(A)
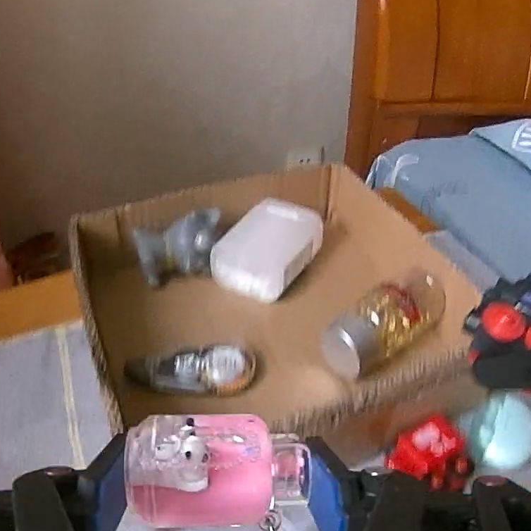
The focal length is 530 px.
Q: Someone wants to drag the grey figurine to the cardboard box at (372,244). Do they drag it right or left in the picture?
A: right
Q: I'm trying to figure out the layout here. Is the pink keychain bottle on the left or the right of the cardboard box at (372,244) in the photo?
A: left
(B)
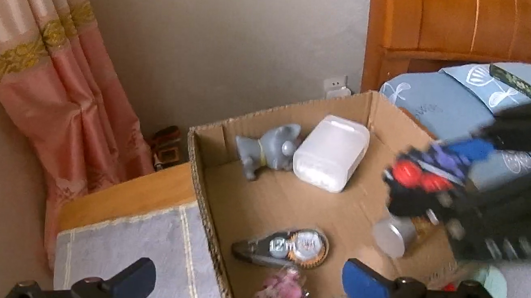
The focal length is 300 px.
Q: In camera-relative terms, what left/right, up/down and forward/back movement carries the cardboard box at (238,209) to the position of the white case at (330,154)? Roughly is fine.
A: right by 0.10 m; up by 0.06 m; back by 0.01 m
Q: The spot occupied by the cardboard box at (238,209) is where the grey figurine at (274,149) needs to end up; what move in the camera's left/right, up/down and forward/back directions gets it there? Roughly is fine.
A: left by 0.04 m; down by 0.06 m; back by 0.00 m
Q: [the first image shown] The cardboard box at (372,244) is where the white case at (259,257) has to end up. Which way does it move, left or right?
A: right
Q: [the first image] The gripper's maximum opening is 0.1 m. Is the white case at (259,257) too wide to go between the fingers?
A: no
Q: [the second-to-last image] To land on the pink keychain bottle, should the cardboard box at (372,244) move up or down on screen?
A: down
